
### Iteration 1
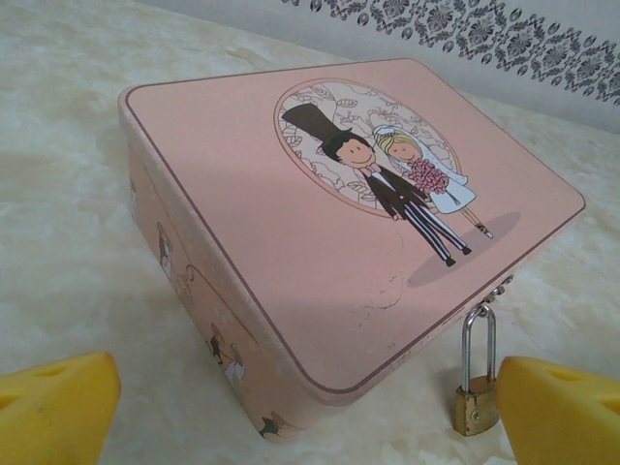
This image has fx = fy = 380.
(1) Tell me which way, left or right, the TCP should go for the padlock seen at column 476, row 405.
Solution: right

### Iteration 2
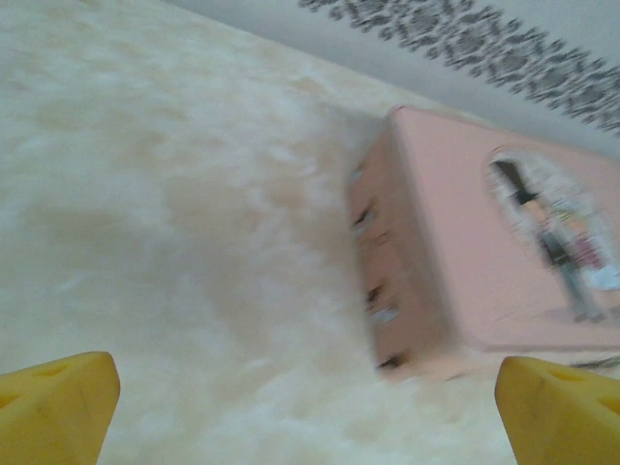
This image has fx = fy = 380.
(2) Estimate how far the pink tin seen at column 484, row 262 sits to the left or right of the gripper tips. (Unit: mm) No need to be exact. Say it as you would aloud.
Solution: one hundred three millimetres right
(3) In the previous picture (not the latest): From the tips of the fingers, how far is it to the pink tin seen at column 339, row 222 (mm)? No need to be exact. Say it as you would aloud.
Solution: ninety-one millimetres
